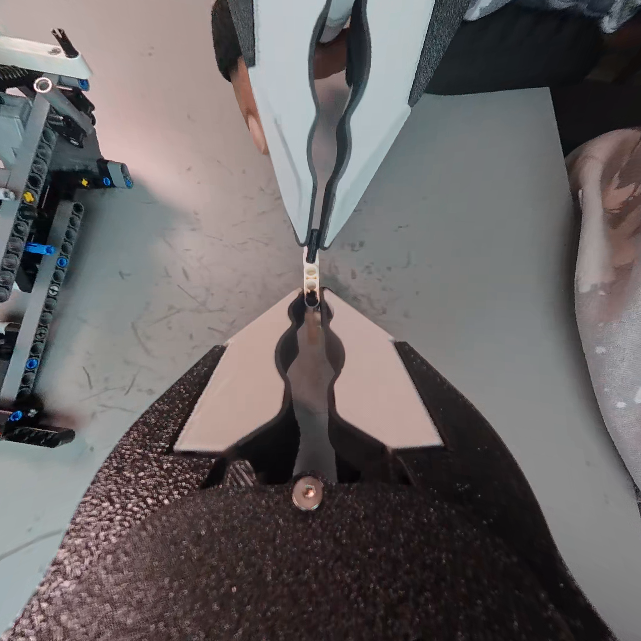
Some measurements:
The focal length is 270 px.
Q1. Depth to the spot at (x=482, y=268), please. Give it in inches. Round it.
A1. I'd say 7 in.

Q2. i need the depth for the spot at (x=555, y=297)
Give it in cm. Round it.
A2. 17 cm or so.

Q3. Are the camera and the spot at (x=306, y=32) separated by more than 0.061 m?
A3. yes

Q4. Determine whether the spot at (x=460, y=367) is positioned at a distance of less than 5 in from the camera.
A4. no

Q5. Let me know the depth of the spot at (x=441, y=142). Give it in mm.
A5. It's 200 mm away.

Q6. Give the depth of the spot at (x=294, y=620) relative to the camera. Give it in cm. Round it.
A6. About 4 cm.

